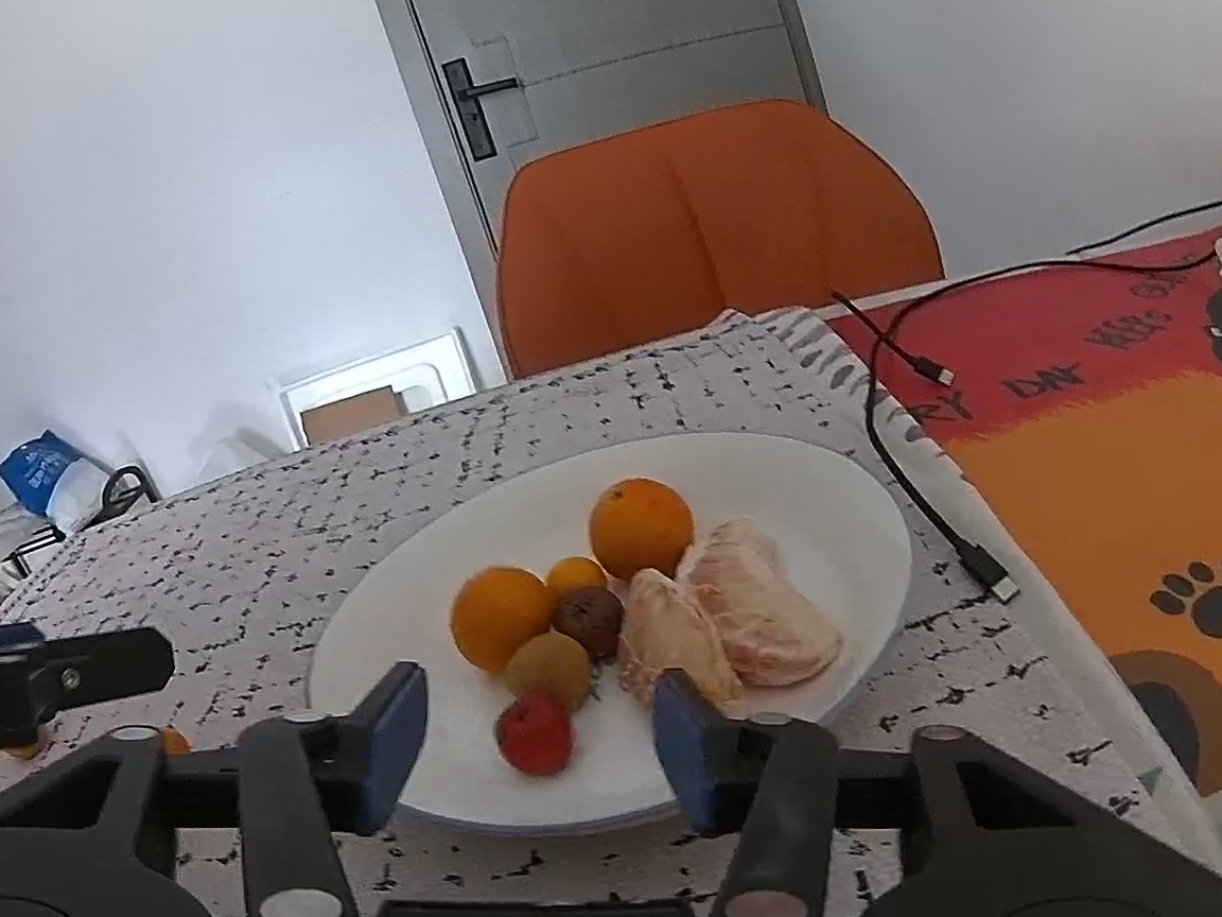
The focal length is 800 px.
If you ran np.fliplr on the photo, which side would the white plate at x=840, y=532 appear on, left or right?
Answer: Left
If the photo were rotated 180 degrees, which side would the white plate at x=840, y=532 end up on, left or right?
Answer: Left
